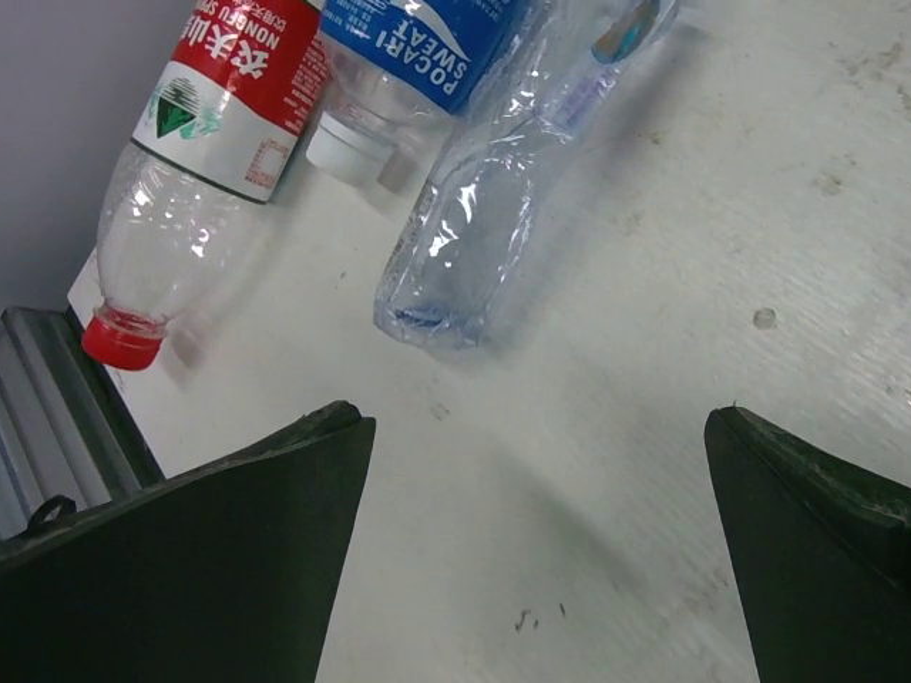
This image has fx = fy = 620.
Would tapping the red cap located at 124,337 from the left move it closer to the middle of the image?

Yes

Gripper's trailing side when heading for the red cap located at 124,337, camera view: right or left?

Right

